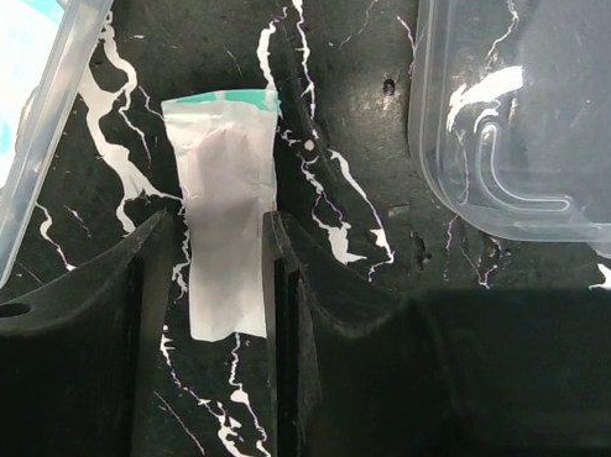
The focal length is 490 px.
| gripper lateral delta to the lid at (523, 104) | 8.5 centimetres to the right |
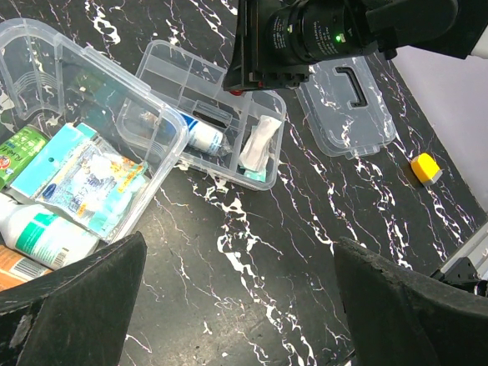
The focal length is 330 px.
| gripper lateral delta to the white bottle at (32, 230) | 17.9 centimetres to the left |
